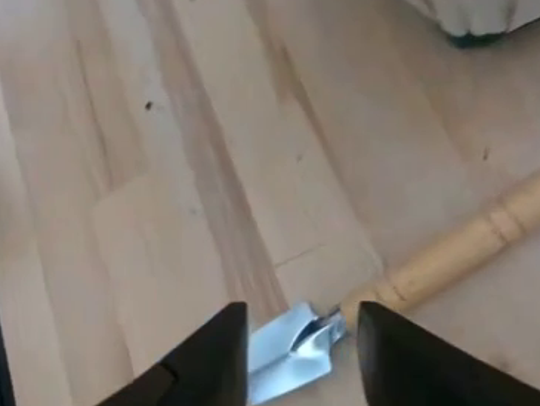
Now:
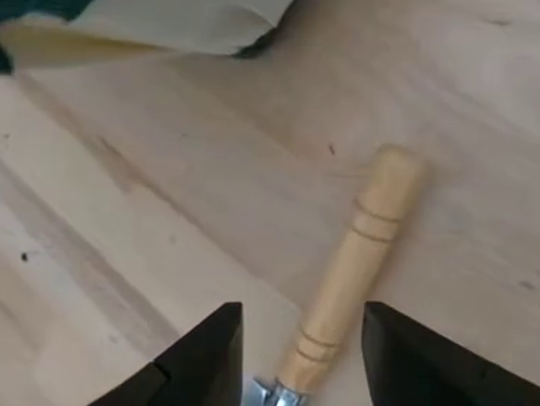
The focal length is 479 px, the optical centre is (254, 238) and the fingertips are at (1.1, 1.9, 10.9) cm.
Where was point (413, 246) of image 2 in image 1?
[513, 262]
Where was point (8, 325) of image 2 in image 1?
[96, 154]
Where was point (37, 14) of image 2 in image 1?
out of view
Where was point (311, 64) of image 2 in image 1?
[506, 80]
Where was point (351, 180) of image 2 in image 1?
[489, 185]
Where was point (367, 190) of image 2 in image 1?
[515, 194]
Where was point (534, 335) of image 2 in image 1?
out of view
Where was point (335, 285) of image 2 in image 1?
[444, 254]
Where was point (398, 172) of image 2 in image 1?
out of view
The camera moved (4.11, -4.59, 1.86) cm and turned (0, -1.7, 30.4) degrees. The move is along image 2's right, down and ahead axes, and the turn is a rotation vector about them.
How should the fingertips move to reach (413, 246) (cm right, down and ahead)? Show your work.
Same point in image 1: (513, 262)
Lens distortion: small
With the camera's turn undone = (513, 262) rotated by (0, 1.7, -30.4) degrees = (507, 122)
Parallax in y = 122 - 246 = -124 px
Pixels from centre = 122 - 238 = -116 px
Depth = (focal length * move down - pixels from centre * move ahead) / parallax = (479 * (-4.59) - (-116) * 1.86) / (-124) = (-2198.61 - (-215.76)) / (-124) = -1982.85 / (-124) = 16.0 cm
Right of the camera = (x - centre x) * depth / focal length = (413 - 254) * 16.0 / 479 = 5.3 cm
Down from the camera = (y - centre y) * depth / focal length = (246 - 238) * 16.0 / 479 = 0.3 cm
From the fingertips = (right, down, depth) - fingertips = (5.3, 0.3, 16.0) - (1.1, 1.9, 10.9) = (4.2, -1.6, 5.1) cm
Would closing now pinch that exact spot? no
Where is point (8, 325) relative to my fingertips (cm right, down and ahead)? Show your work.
Same point in image 1: (96, 154)
Lens distortion: small
With the camera's turn undone = (96, 154) rotated by (0, 1.7, -30.4) degrees = (91, 242)
Parallax in x = 91 - 8 = 83 px
Pixels from centre = 91 - 254 = -163 px
Depth = (focal length * move right - pixels from centre * move ahead) / parallax = (479 * 4.11 - (-163) * 1.86) / 83 = (1968.69 - (-303.18)) / 83 = 2271.87 / 83 = 27.4 cm
Right of the camera ≈ -14.3 cm
Down from the camera ≈ 5.0 cm
From the fingertips = (right, down, depth) - fingertips = (-14.3, 5.0, 27.4) - (1.1, 1.9, 10.9) = (-15.4, 3.1, 16.5) cm
Would closing now pinch that exact spot? no
